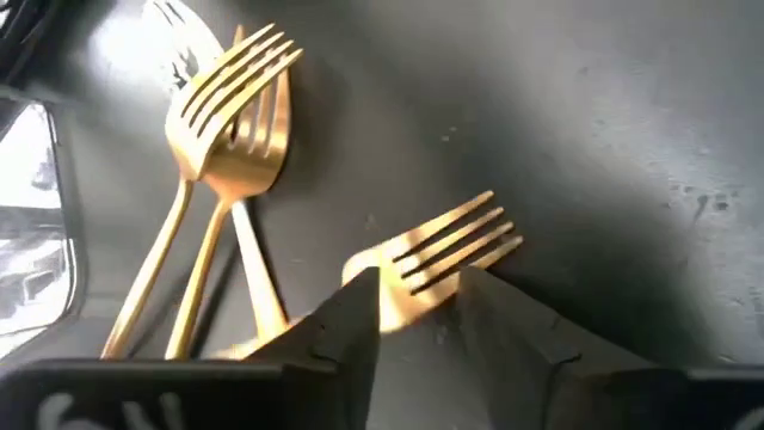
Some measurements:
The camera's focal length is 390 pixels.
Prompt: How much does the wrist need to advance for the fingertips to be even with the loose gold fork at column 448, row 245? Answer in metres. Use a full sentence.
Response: Depth-wise, along the approach, the loose gold fork at column 448, row 245 lies in front of the fingers by 0.009 meters.

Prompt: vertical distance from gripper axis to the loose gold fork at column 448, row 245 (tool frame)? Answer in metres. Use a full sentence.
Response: In gripper coordinates, the vertical delta from the gripper's pointing axis to the loose gold fork at column 448, row 245 is 0.007 meters up.

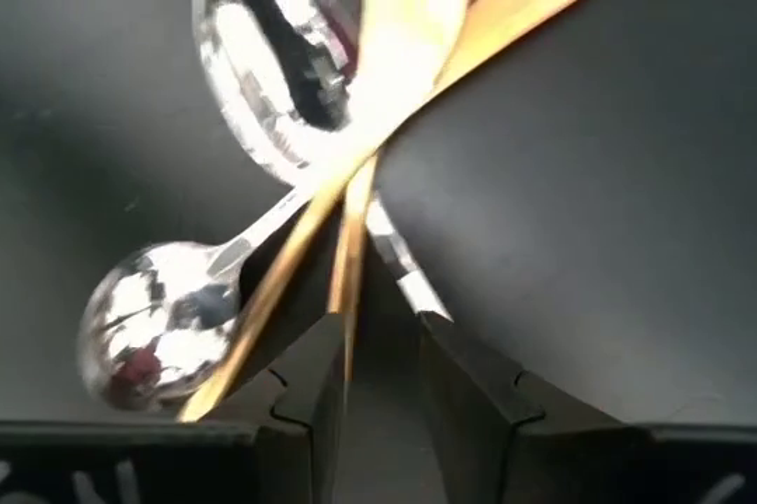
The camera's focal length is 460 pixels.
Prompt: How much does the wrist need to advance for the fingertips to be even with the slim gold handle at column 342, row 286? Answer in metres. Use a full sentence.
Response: Depth-wise, along the approach, the slim gold handle at column 342, row 286 lies in front of the fingers by 0.023 meters.

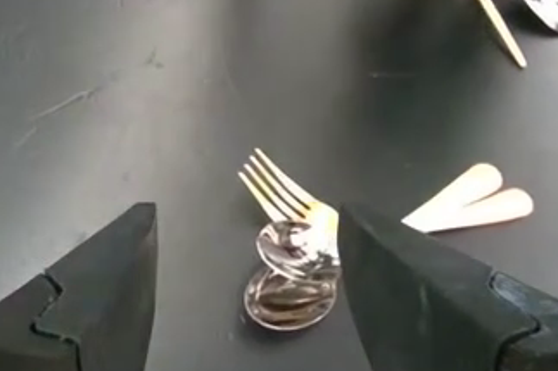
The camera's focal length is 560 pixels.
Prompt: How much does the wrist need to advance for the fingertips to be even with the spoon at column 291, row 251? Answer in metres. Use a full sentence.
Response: Depth-wise, along the approach, the spoon at column 291, row 251 lies in front of the fingers by 0.125 meters.

